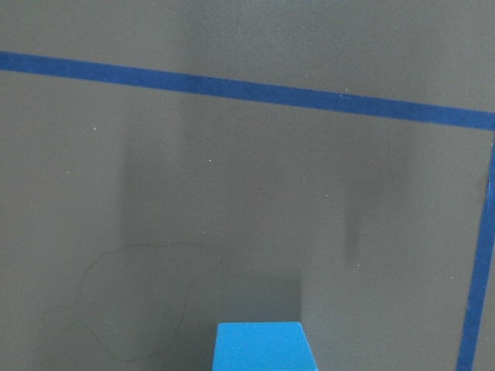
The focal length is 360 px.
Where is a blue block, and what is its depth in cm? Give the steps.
Position in the image: (248, 345)
Edge pixels: (215, 346), (308, 346)
Size in pixels = 308 - 215 = 93 px
Actual size ~ 4.7 cm
Depth = focal length * actual size / size in pixels = 360 * 4.7 / 93 = 18.2 cm
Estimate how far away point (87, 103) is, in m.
0.199
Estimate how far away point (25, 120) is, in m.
0.199
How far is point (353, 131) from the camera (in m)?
0.203
